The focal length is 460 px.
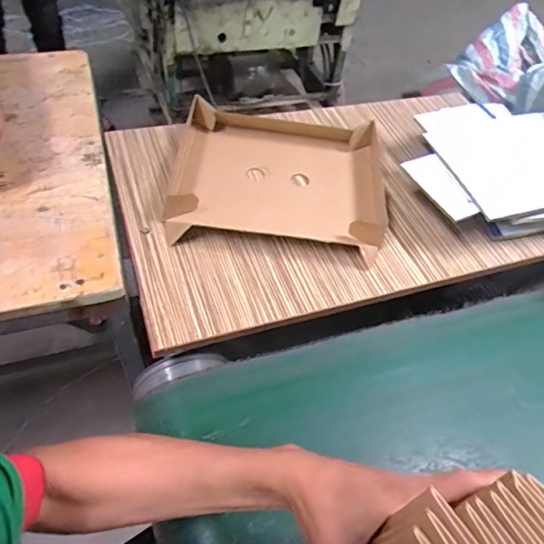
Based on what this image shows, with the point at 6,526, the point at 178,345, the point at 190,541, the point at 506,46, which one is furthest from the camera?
the point at 506,46

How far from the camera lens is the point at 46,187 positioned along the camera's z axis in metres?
0.625

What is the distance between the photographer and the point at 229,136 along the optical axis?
78.0cm

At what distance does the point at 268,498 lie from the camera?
0.344 metres

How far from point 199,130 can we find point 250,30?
3.150 ft

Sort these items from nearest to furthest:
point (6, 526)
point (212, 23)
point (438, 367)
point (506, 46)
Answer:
point (6, 526) → point (438, 367) → point (212, 23) → point (506, 46)

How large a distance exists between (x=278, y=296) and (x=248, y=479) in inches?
10.67

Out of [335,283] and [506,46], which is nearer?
[335,283]

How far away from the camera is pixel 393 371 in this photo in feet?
1.903

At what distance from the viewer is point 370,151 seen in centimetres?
78.1

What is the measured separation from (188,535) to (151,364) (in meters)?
0.200

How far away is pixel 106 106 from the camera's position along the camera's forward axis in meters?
1.889

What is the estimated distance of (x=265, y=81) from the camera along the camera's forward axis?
1.776 meters

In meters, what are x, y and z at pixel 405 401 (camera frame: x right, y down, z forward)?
(0.163, 0.158, 0.558)

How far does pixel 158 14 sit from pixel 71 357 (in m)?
1.028

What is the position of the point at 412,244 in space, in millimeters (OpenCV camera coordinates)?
(204, -40, 666)

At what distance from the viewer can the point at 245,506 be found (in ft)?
1.165

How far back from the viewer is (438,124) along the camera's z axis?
75.4 centimetres

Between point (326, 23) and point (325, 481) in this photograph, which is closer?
point (325, 481)

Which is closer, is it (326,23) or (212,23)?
(212,23)

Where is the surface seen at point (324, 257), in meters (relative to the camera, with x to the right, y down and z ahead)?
(0.073, -0.020, 0.630)

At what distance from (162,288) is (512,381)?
471mm

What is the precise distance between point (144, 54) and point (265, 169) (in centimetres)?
168.7
